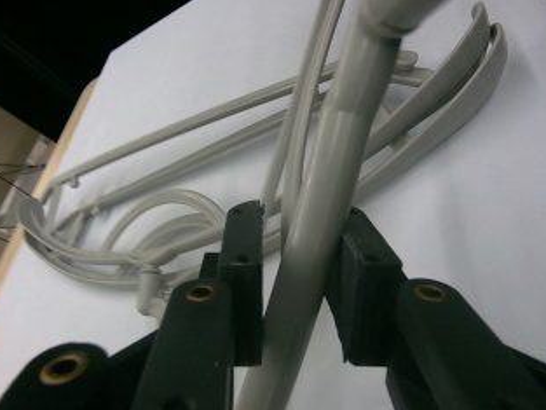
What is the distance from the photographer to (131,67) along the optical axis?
0.511 metres

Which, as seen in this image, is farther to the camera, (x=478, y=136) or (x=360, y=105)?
(x=478, y=136)

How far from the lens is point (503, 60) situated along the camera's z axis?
188mm

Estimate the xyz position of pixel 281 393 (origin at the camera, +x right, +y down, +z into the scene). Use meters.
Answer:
(0.002, 0.046, 0.093)

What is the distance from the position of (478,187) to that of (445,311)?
0.133 meters

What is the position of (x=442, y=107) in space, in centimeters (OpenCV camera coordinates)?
(8.5, -4.9, 19.3)

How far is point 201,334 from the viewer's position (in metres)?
0.060

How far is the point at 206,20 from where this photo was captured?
451 millimetres

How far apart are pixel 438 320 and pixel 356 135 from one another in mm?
42

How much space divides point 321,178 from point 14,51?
1.481m

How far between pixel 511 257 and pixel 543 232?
16mm

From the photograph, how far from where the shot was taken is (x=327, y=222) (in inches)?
3.47

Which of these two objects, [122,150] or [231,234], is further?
[122,150]

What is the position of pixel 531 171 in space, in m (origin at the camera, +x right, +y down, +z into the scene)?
(0.114, -0.015, 0.170)

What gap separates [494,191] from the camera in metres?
0.174

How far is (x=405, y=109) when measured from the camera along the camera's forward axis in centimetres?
18.7

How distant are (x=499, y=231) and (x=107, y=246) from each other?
27.0 centimetres

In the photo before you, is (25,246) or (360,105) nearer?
(360,105)

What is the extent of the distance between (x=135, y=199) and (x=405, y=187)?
0.236m

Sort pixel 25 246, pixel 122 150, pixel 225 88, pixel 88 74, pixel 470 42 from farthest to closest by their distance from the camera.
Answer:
pixel 88 74 → pixel 25 246 → pixel 225 88 → pixel 122 150 → pixel 470 42

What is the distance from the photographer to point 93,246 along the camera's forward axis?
1.088ft

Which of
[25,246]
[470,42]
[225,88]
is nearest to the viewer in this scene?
[470,42]

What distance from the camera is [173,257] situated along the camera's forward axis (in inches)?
9.29
